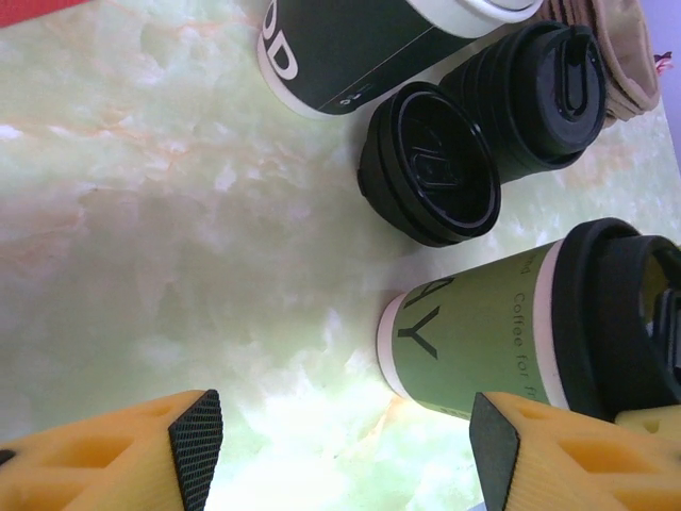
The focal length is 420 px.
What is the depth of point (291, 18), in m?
0.174
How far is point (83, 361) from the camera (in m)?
0.146
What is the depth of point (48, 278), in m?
0.145
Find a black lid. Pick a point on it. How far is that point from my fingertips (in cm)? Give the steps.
Where the fingertips would meet: pixel (345, 386), depth ≈ 9.5 cm
Black lid: pixel (429, 178), depth ≈ 23.5 cm
Forward = object depth - fingertip depth = 23.5 - 9.5 = 14.0 cm
Right of the fingertips ≈ 4.9 cm
Down from the fingertips ≈ -7.3 cm
Distance = sqrt(forward^2 + right^2 + down^2) = sqrt(14.0^2 + 4.9^2 + (-7.3)^2) = 16.5 cm
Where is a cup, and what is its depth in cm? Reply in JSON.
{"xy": [564, 324], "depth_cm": 12.6}
